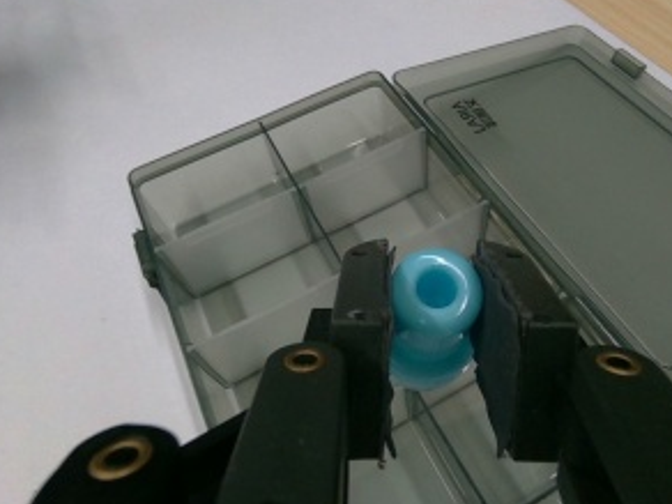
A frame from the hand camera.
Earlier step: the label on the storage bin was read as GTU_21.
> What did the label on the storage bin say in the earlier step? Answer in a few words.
It said GTU_21.
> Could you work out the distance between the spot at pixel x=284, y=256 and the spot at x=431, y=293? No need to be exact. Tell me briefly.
Somewhere around 17 cm.
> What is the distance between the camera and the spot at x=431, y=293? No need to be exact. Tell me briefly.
Roughly 8 cm.
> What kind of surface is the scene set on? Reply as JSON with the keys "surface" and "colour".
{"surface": "smooth flat surface", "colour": "white"}
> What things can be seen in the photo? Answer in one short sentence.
A black gripper, a glossy light-blue object with a round hole, and an open clear grey box with compartments are in view.
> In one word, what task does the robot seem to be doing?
Sorting
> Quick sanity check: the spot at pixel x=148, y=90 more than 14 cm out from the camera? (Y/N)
Y
